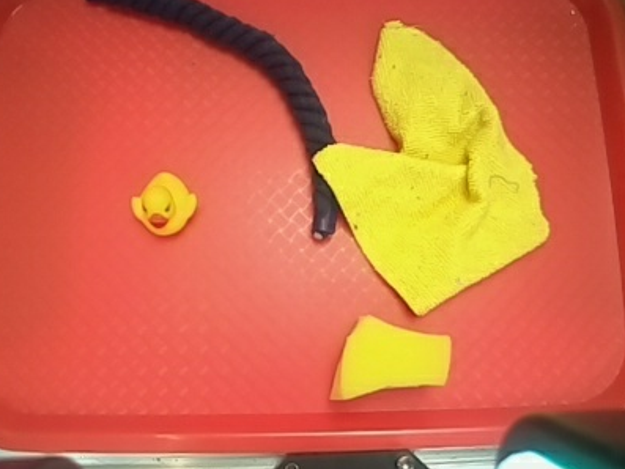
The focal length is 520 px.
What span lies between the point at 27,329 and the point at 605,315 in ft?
1.11

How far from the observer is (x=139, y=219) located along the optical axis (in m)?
0.30

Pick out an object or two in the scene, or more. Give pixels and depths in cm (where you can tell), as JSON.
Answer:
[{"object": "towel", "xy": [449, 172], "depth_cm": 29.6}, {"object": "blue rope", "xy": [274, 62]}]

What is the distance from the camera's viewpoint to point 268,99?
1.049 feet

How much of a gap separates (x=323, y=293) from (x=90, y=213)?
0.473 feet

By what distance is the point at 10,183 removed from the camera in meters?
0.30

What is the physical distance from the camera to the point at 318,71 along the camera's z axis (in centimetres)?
32.4

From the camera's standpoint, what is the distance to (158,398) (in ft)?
0.93

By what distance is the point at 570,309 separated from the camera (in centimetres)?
30.0

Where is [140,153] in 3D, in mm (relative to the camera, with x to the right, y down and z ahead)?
(-102, -49, 311)

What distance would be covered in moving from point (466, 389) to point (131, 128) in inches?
9.79

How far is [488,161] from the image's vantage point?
0.29 meters

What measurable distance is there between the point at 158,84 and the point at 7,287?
15.0cm

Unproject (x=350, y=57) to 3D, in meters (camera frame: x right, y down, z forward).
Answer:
(0.023, -0.109, 0.327)

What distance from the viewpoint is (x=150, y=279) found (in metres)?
0.30
